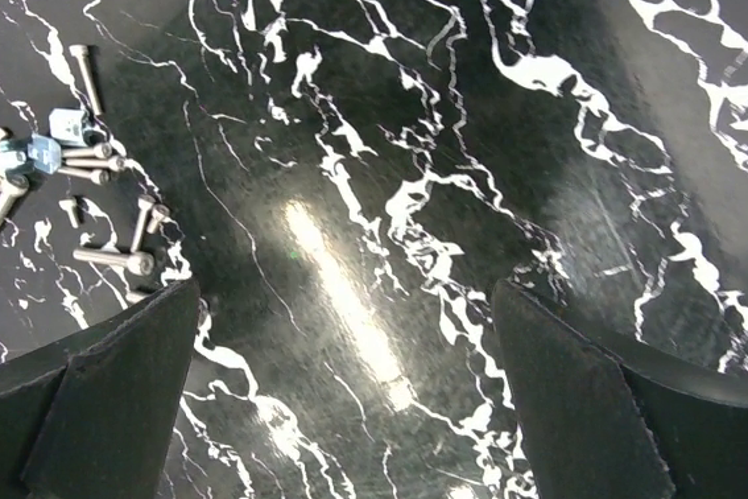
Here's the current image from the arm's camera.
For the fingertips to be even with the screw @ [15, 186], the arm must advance 12.0 centimeters.
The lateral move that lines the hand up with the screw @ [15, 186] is 18.5 centimeters left.
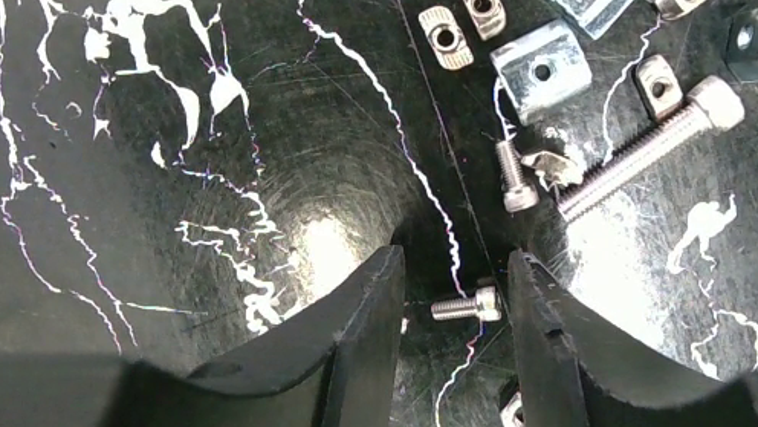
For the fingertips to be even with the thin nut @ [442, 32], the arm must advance 4.0 centimeters.
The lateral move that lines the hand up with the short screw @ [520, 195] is 1.5 centimeters right.
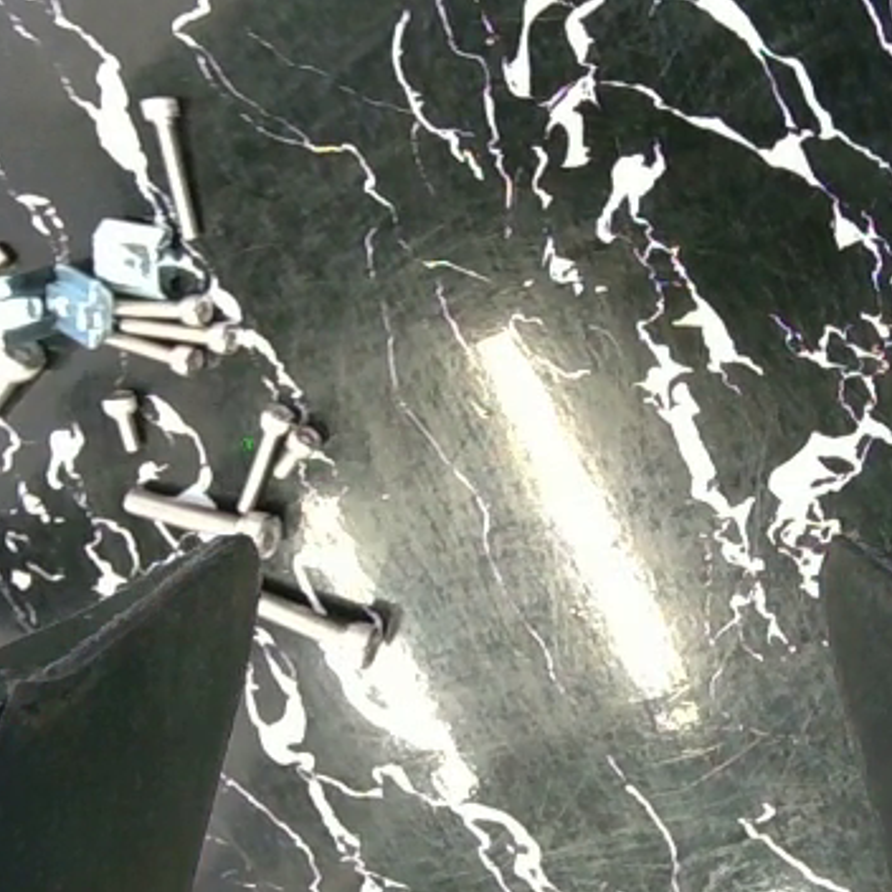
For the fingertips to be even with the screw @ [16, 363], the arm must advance 11.2 centimeters.
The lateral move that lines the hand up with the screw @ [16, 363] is 14.7 centimeters left.
